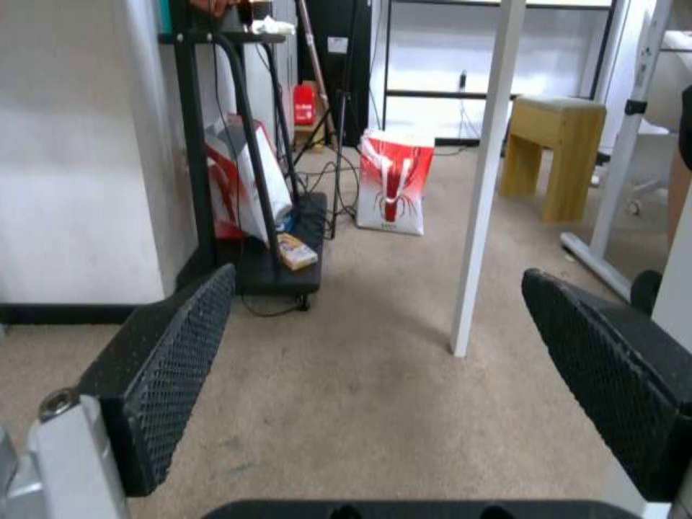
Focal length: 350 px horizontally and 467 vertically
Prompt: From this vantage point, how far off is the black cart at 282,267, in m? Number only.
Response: 1.082

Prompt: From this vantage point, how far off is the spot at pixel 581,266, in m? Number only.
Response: 1.314

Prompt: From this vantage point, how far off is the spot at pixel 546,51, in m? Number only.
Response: 2.701

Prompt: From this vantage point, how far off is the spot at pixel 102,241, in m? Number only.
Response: 0.893

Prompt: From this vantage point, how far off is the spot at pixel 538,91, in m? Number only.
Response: 2.796

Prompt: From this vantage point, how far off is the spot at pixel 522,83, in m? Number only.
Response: 2.775

